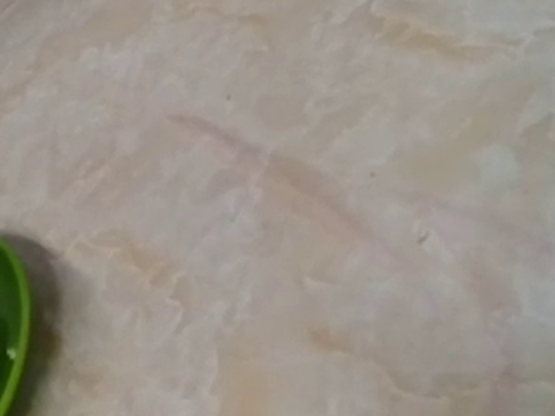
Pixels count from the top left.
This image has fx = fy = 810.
3D dist the spot at column 544, row 297 to the spot at column 256, row 151: 136 mm
which farther the spot at column 62, row 121 vs the spot at column 145, row 264: the spot at column 62, row 121
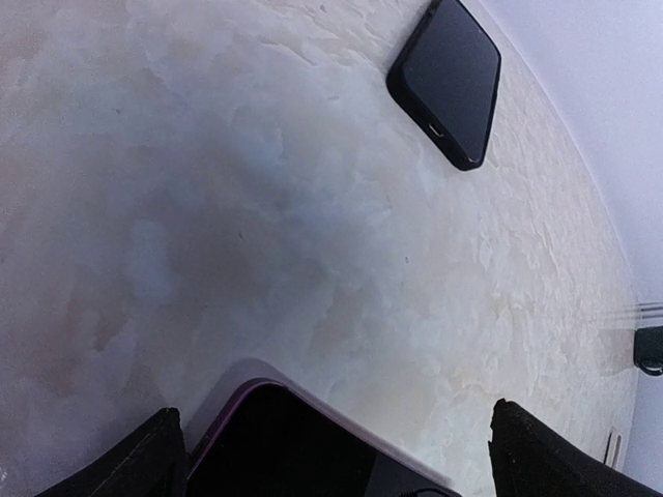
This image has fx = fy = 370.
3D dist the spot at column 634, row 380 to the spot at column 558, row 460: 790 mm
which farther the spot at column 420, row 440 vs the spot at column 241, row 28: the spot at column 420, row 440
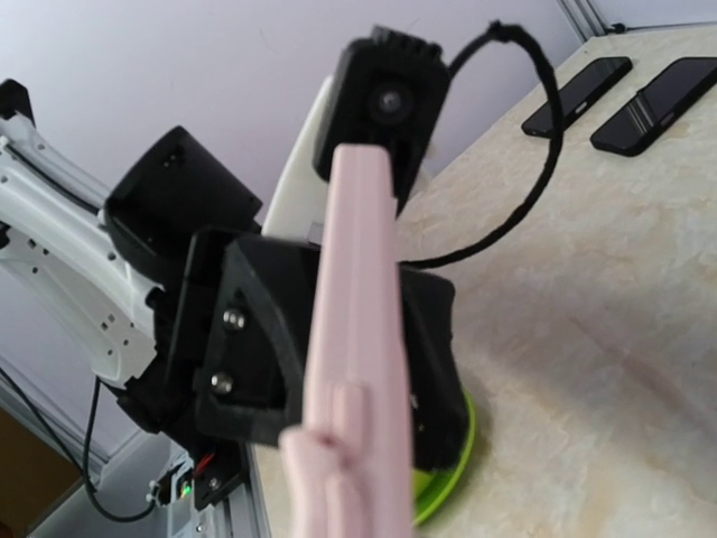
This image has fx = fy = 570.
3D dist the spot at column 160, row 388 to the spot at column 278, row 395: 428 mm
which farther the spot at column 528, row 284 vs the spot at column 355, row 493: the spot at column 528, row 284
